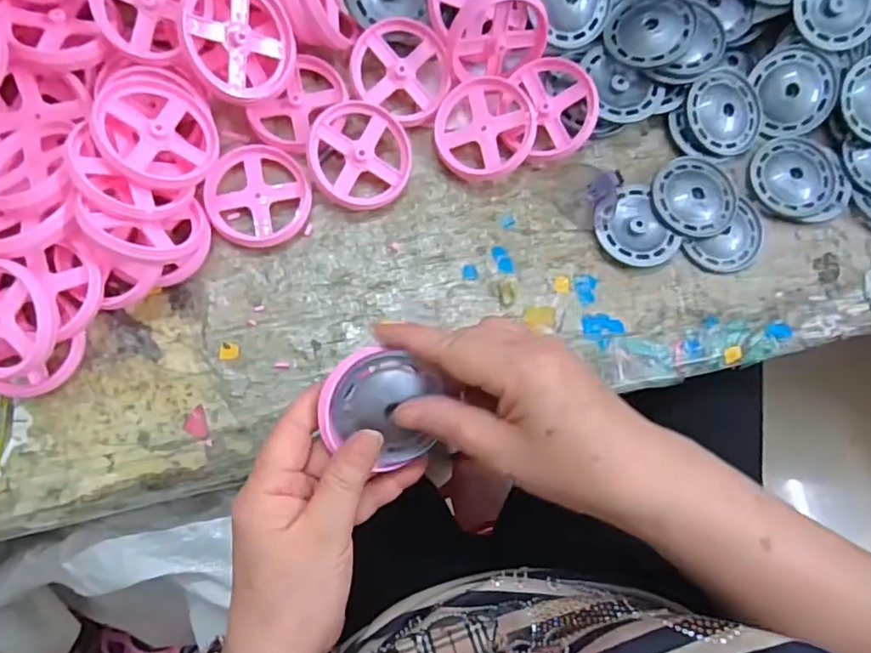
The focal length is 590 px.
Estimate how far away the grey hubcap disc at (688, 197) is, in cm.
39.2
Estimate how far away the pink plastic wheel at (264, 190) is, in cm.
37.2
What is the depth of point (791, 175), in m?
0.399
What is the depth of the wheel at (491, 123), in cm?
38.0
